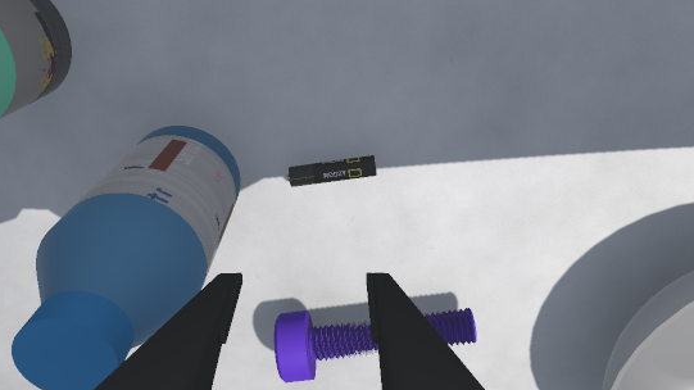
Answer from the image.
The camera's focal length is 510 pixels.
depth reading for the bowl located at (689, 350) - 31.9 cm.
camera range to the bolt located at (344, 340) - 28.3 cm.
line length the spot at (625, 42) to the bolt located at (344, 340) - 20.5 cm.
